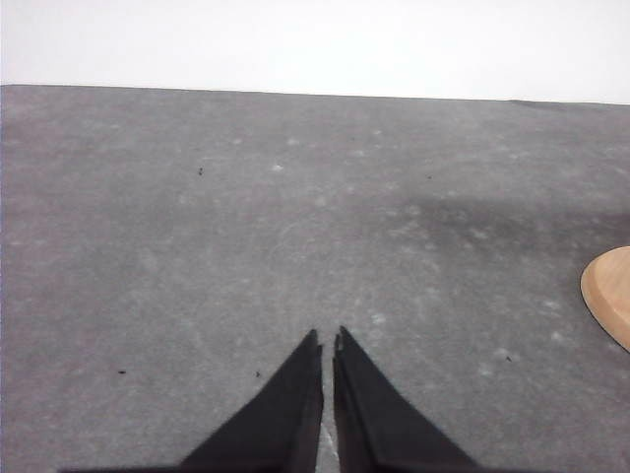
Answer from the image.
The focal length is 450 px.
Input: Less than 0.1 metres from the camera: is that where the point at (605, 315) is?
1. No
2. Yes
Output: 1
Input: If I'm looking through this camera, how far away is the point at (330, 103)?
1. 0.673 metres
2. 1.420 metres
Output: 1
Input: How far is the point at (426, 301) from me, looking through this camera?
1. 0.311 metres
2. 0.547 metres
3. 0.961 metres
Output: 1
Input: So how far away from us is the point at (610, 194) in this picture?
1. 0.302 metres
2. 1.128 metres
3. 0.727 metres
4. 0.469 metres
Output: 4
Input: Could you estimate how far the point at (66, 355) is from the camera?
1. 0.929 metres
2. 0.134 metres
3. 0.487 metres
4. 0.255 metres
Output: 4
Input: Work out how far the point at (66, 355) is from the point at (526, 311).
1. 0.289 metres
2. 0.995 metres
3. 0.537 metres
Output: 1
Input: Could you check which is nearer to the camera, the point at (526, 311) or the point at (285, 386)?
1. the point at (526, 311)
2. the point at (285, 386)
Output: 2
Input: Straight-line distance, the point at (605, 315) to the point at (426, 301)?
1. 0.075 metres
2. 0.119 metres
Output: 2
